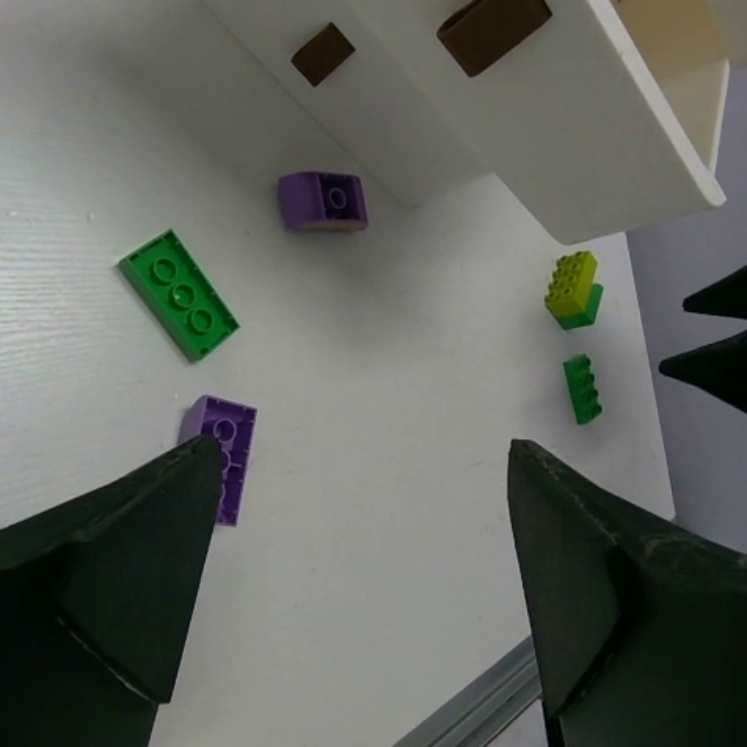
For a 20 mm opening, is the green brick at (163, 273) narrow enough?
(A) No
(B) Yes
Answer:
A
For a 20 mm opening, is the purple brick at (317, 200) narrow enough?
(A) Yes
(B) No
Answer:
B
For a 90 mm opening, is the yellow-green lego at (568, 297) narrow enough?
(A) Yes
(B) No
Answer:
A
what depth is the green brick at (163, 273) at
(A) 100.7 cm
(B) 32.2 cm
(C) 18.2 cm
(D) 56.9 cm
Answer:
B
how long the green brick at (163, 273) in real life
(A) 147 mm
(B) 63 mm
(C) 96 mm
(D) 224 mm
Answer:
B
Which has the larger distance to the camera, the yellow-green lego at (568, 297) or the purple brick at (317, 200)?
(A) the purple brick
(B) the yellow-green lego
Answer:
B
